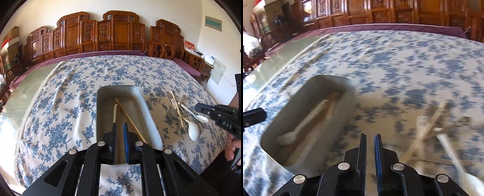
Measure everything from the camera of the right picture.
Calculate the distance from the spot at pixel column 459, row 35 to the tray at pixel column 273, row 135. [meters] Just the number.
1.156
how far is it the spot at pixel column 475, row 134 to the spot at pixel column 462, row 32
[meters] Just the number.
1.029
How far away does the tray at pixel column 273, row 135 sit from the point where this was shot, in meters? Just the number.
0.237
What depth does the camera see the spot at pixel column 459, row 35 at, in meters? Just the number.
0.785
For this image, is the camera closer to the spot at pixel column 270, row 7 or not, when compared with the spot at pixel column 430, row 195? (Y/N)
N
